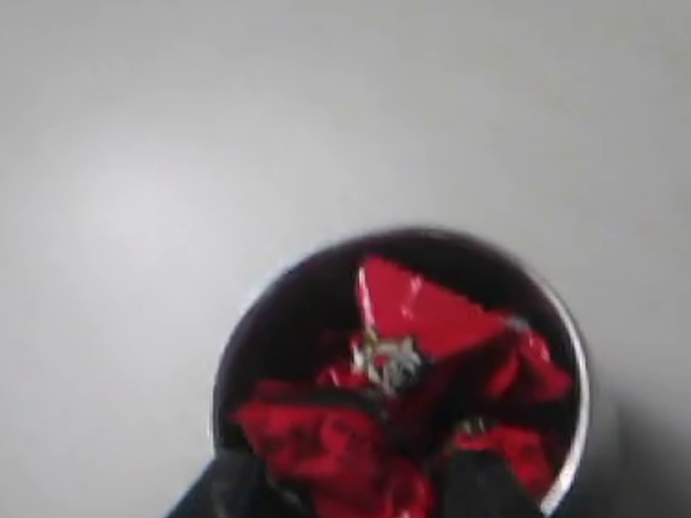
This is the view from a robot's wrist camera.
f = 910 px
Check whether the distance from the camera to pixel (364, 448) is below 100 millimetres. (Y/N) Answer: N
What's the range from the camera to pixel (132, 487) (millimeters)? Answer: 241 millimetres
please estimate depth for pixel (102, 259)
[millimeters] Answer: 272 millimetres
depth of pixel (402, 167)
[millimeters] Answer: 253 millimetres
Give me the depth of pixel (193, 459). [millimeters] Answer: 238 millimetres
